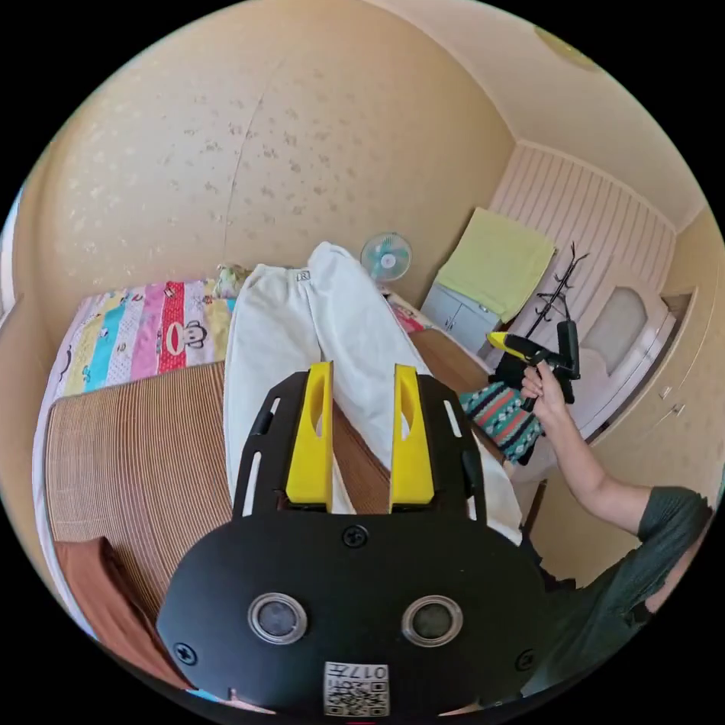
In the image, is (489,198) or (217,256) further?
(489,198)

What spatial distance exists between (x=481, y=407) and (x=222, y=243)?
1857 millimetres

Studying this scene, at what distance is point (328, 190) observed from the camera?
1.320m

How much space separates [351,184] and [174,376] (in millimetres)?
1735

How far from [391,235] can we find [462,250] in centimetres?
140.2

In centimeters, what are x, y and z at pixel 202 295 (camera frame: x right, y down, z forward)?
(-97.4, -41.1, 107.3)

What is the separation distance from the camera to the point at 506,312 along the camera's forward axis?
205.9 cm

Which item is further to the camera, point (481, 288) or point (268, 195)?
point (481, 288)

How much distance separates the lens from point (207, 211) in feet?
3.154

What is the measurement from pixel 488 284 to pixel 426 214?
1.058 m

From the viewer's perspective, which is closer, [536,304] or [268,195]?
[268,195]

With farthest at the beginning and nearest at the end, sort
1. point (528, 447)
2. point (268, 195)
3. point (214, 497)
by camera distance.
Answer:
point (268, 195) > point (528, 447) > point (214, 497)

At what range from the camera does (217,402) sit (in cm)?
65.0

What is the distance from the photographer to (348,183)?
1347 millimetres

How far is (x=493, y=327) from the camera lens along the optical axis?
216.9cm

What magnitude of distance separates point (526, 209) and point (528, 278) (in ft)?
3.546

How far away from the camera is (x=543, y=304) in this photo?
199.6 cm

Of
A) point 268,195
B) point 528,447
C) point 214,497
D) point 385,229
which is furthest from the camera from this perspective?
point 385,229

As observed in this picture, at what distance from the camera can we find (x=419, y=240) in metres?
2.100

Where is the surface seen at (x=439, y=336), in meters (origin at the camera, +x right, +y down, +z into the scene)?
(0.583, -0.199, 1.561)

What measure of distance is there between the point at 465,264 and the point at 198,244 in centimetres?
270.9

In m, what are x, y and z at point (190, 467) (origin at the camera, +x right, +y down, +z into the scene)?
(-0.497, 0.296, 0.460)

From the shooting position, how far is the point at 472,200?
2028 millimetres
